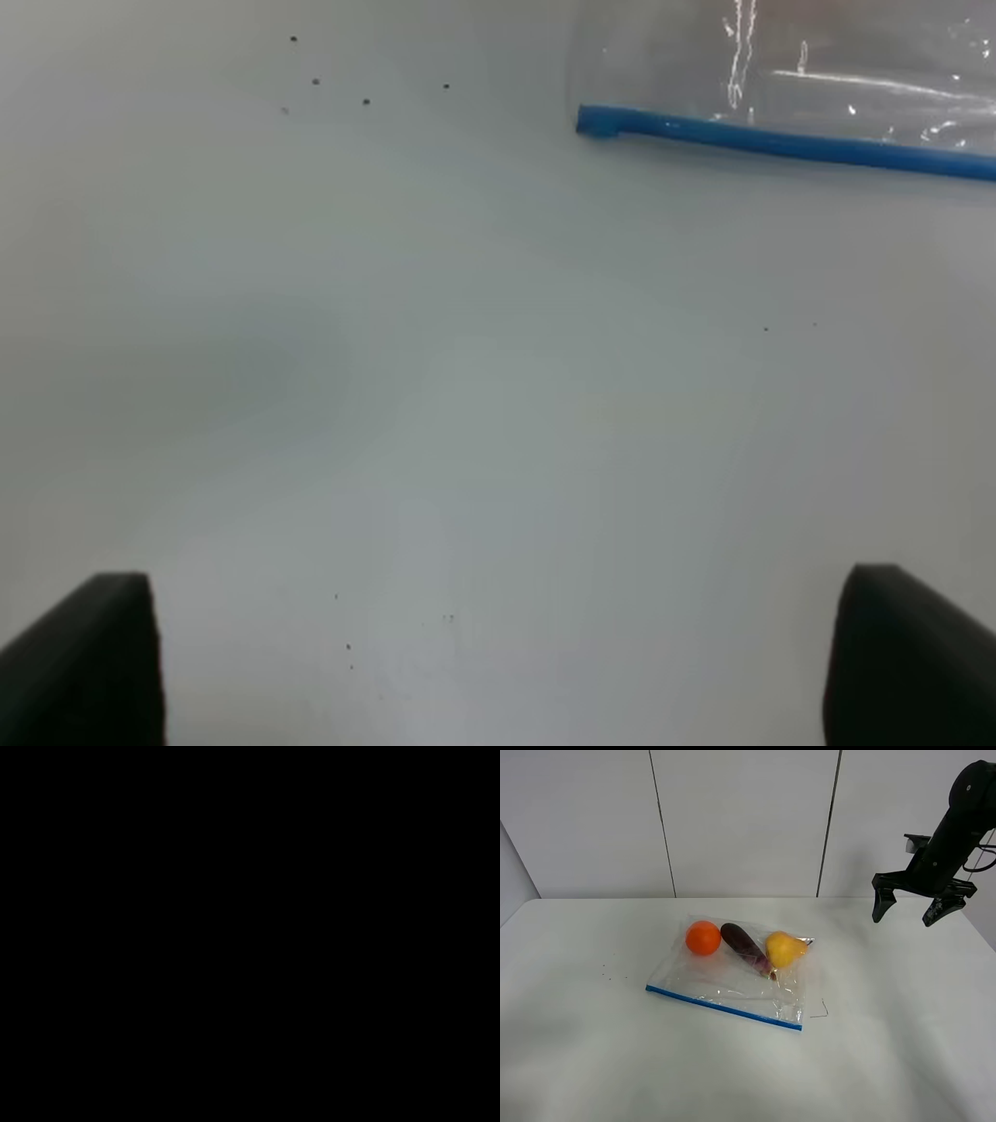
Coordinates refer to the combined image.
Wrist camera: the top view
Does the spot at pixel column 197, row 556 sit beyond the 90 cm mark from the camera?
nope
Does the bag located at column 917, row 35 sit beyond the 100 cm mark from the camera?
nope
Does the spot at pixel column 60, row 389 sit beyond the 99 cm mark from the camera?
nope
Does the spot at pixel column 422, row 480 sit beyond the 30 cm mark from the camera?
yep
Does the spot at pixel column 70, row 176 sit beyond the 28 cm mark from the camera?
yep
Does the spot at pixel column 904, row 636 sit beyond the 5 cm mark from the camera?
yep
